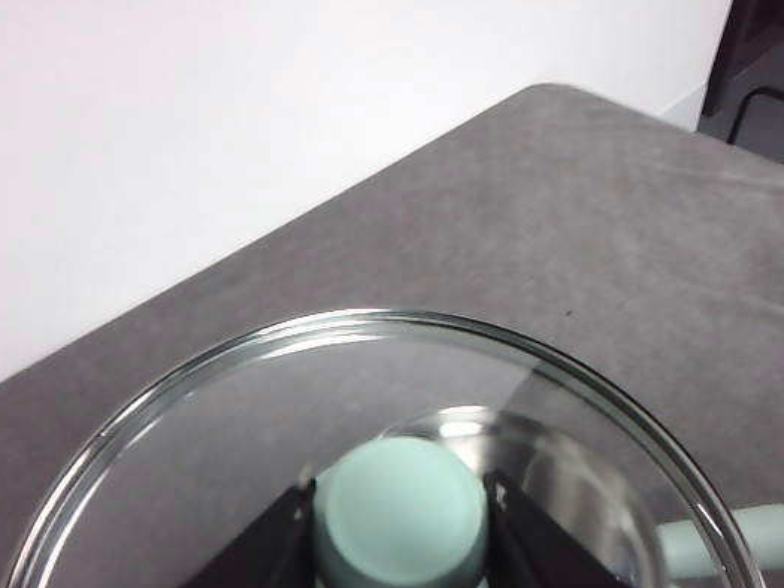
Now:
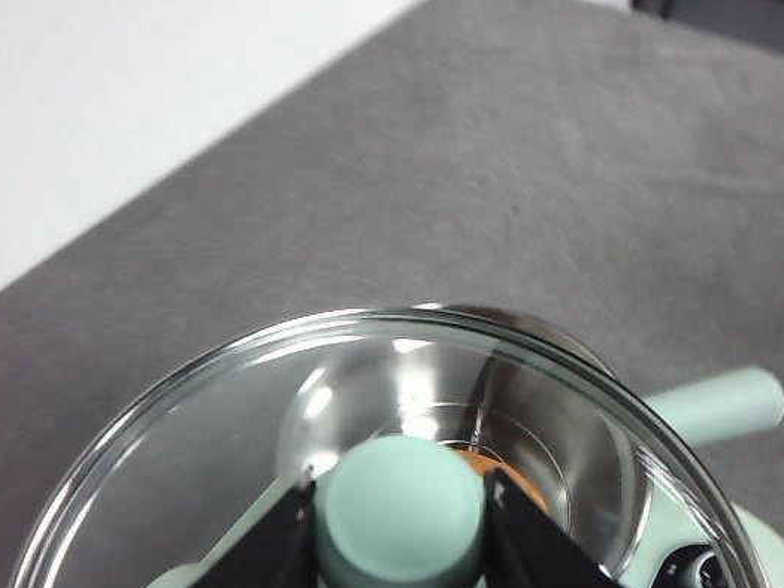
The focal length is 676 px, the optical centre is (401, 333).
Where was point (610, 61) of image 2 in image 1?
[673, 180]
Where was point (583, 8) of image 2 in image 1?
[651, 126]
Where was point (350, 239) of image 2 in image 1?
hidden
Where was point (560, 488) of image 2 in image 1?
out of view
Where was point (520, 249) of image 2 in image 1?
[569, 352]
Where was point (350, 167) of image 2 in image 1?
[415, 255]
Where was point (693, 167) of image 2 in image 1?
[746, 291]
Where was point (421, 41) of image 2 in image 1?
[495, 143]
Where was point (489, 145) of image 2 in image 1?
[548, 248]
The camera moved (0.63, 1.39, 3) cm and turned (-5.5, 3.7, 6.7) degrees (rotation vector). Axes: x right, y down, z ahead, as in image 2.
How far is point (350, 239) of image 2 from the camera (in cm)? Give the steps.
Match in image 1: hidden, so can't triangulate
Depth by eye: about 56.8 cm
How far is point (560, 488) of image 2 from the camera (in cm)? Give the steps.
Match in image 1: out of view, so can't triangulate
Depth by eye: about 16.5 cm
